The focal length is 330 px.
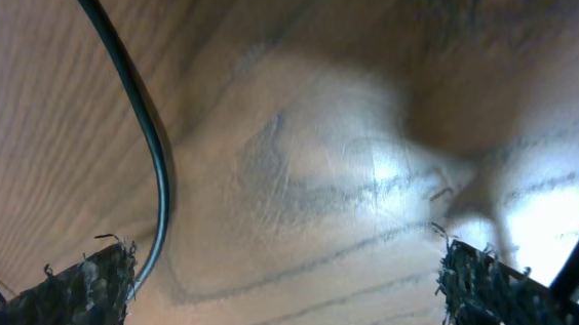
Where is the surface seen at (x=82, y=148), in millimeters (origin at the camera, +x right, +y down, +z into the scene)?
(-91, -6, 143)

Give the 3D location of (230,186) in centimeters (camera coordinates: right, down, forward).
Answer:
(-2.2, 0.9, 12.6)

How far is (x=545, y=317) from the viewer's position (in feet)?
0.207

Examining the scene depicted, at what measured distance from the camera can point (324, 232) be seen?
0.403ft

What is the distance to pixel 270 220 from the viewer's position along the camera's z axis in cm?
12.9

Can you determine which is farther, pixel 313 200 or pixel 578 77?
pixel 313 200

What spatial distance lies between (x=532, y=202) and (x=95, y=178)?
16.7 centimetres

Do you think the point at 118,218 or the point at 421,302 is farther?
the point at 118,218

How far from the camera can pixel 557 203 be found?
0.092 m

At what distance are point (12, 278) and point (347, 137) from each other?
0.274 m

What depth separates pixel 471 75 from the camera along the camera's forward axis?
8.3 centimetres

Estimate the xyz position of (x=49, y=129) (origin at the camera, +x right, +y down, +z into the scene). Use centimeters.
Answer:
(-10.8, -1.5, 14.5)

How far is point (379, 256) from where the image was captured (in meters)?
0.120

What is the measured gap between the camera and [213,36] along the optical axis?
0.325 feet

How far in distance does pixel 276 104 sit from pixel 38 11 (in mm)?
95

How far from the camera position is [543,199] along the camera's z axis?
93mm

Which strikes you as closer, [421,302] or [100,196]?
[421,302]

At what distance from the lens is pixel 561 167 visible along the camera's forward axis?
8.7 cm

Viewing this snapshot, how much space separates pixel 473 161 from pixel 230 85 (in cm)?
7.5

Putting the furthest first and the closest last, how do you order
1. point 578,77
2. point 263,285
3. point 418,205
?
point 263,285, point 418,205, point 578,77

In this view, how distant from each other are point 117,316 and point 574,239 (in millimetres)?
128

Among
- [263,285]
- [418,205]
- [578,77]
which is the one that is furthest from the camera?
[263,285]

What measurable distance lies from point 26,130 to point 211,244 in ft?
0.337
